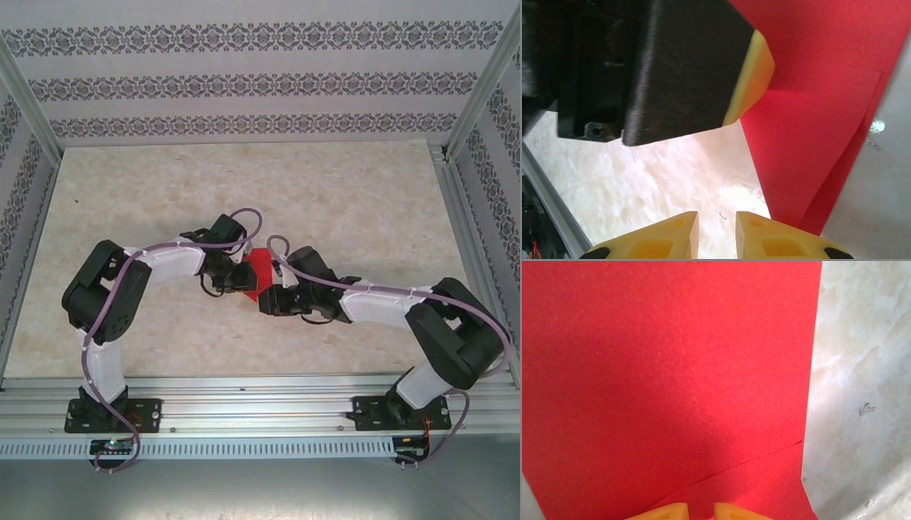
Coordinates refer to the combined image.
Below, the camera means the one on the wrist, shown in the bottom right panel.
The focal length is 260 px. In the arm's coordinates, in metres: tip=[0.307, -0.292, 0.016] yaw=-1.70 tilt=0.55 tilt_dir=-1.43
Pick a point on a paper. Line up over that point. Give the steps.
Paper: pixel (656, 379)
Where the gripper would land: (698, 512)
Error right in the image: about -0.014 m
Error up in the image: about 0.050 m
Image right, in the arm's axes = (cos(yaw), sin(yaw)) = (cos(-1.70), sin(-1.70)) = (-0.129, -0.992)
Image up, in the arm's axes = (-sin(yaw), cos(yaw)) = (0.992, -0.129)
Move = error right * image right + error up * image up = -0.014 * (-0.129, -0.992) + 0.050 * (0.992, -0.129) = (0.051, 0.007) m
Target = tip + move = (0.307, -0.292) + (0.051, 0.007) = (0.358, -0.285) m
Length of the move = sqrt(0.051^2 + 0.007^2) = 0.051 m
Lined up before moving (within 0.02 m)? 0.051 >= 0.02, so no
